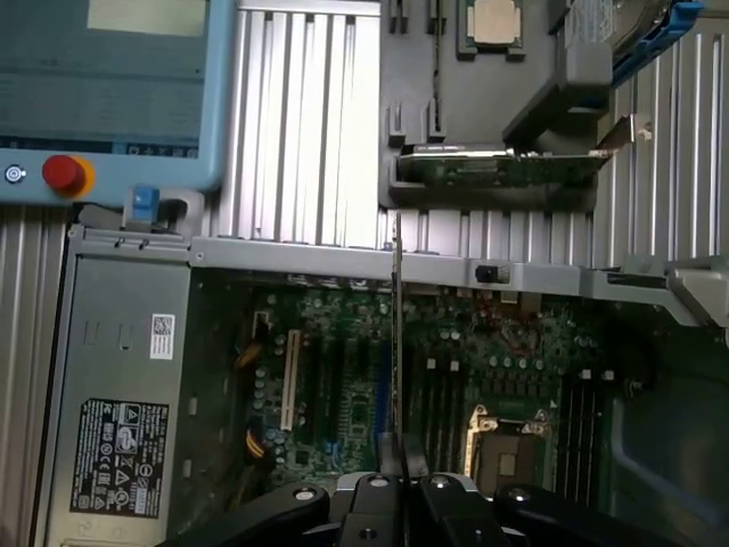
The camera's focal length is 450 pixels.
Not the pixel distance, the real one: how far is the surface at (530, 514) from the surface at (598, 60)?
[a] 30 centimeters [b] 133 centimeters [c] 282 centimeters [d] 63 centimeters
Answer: a
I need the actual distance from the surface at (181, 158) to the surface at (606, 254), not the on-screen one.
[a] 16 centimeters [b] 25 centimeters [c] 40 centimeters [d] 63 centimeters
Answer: c
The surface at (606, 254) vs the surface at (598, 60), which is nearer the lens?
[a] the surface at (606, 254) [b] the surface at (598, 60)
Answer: b
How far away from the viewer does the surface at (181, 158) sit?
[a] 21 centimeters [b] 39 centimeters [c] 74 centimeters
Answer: b
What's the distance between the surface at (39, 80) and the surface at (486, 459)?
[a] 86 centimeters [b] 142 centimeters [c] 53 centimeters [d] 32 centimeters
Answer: c
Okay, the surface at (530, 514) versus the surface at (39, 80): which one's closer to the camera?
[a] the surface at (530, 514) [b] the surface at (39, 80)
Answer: a
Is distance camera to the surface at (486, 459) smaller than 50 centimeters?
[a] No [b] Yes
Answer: b
